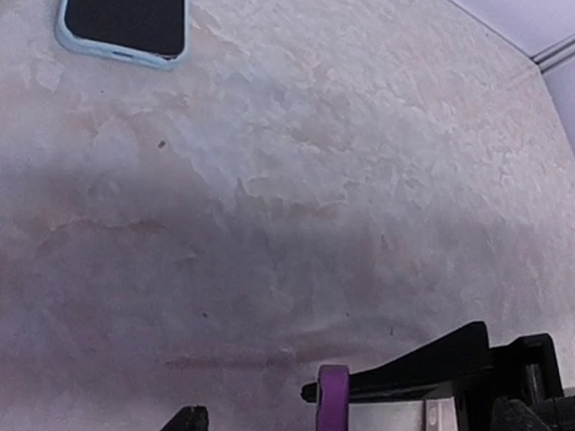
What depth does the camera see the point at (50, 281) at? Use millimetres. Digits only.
181
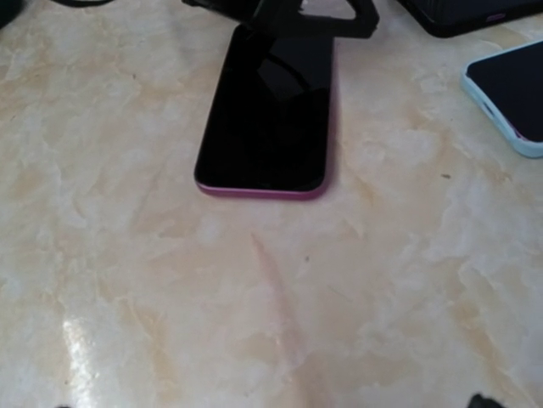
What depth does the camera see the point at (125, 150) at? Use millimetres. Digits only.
260
